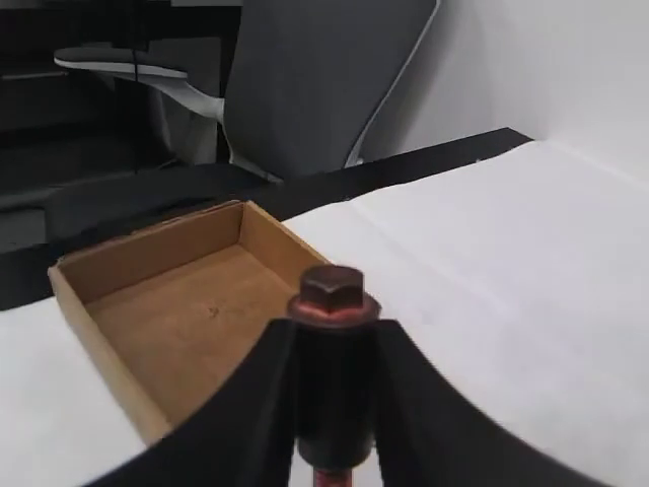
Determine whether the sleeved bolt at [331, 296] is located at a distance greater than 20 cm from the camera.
no
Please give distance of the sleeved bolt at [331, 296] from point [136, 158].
My estimate is 192.4 cm.
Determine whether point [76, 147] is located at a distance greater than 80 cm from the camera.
yes
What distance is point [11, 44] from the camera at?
The depth is 95.0 cm.
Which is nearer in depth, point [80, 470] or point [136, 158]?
Point [80, 470] is closer.
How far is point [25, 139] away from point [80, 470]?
They're about 194.3 cm apart.
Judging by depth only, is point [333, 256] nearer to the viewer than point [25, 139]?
yes
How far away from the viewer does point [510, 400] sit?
33.2 cm, roughly.
